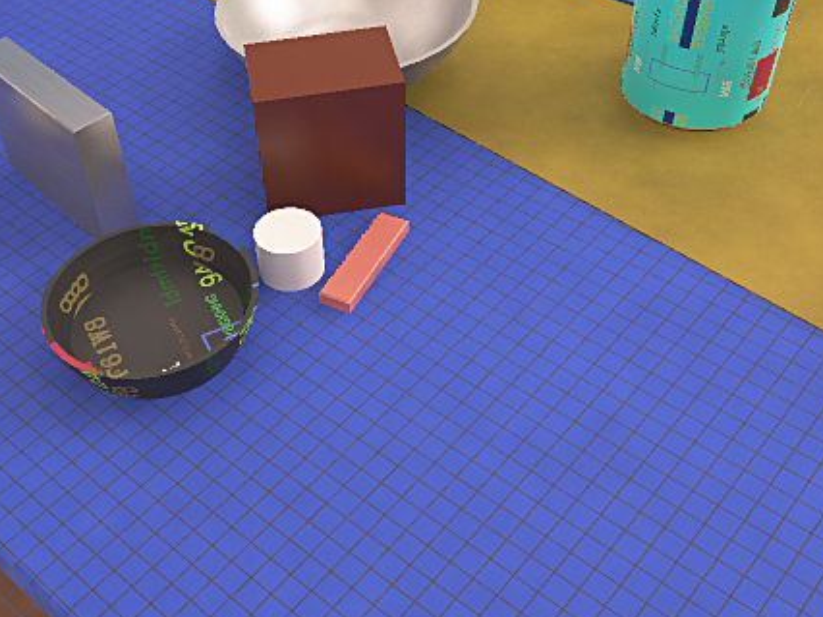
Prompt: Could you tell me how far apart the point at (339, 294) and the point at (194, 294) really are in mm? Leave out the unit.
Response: 66

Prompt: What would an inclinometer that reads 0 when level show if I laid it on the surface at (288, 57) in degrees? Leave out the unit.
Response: 0

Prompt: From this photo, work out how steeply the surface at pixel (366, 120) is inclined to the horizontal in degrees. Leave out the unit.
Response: 90

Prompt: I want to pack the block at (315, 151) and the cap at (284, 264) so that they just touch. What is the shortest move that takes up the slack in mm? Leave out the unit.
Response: 19

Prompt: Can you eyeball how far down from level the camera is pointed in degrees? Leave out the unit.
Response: 46

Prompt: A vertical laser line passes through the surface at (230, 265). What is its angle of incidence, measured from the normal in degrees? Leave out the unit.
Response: 71

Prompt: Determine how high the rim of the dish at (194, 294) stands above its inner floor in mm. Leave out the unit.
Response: 18

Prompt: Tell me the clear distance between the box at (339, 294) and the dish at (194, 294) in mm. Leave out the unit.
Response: 29

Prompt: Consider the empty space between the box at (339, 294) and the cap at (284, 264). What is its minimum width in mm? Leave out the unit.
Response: 8

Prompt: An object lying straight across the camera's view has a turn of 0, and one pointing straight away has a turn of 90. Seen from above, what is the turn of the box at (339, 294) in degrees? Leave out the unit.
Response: 64

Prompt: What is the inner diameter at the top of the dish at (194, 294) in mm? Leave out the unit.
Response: 89

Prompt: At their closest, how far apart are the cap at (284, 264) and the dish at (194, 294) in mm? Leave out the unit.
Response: 7

